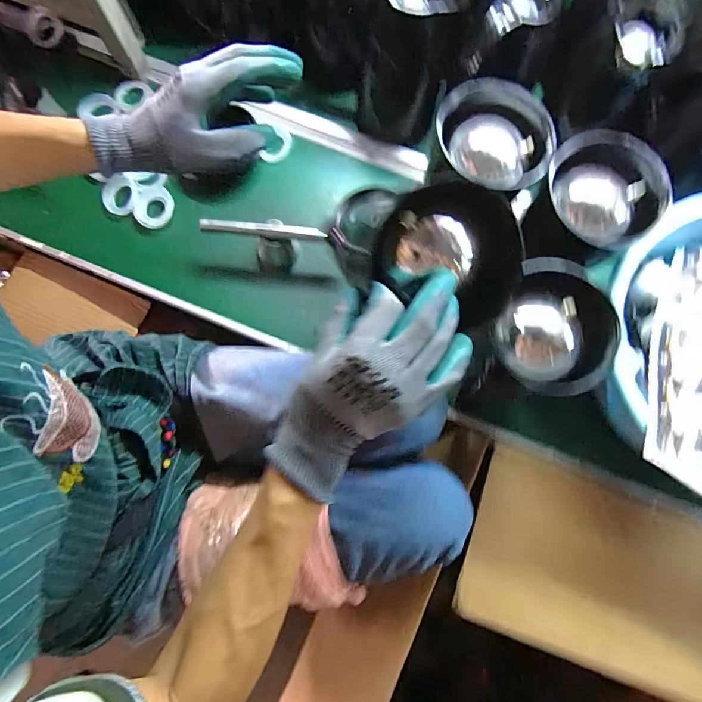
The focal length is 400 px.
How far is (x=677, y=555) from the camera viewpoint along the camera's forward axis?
20.30 inches

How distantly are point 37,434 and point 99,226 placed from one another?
43.4 cm

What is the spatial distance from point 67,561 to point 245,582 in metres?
0.190

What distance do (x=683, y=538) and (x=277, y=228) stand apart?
26.59 inches

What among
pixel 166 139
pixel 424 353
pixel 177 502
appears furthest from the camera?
pixel 177 502

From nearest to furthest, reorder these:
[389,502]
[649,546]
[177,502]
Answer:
1. [389,502]
2. [177,502]
3. [649,546]

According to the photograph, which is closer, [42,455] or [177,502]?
[42,455]

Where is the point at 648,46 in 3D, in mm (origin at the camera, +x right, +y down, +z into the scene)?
(355, -364, 481)

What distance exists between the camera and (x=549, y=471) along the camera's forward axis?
53.9cm

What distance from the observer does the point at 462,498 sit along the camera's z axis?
42.8 centimetres

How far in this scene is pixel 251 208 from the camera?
0.631 m

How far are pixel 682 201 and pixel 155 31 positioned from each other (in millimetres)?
822

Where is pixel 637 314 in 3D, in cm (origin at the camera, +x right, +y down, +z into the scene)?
(38.7, -5.0, 54.4)

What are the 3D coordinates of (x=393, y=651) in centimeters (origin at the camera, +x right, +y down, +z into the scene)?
(5.1, 36.1, 48.4)

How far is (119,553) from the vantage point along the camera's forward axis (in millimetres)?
404

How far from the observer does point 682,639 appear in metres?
0.474

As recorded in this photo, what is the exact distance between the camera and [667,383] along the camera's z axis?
0.477 metres

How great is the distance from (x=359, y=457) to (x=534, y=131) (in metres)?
0.421

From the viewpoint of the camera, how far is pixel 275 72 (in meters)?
0.346

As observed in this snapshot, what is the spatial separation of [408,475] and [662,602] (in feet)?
1.181

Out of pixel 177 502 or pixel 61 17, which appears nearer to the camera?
pixel 177 502

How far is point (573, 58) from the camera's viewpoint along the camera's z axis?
0.539 metres

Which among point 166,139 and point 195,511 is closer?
point 166,139
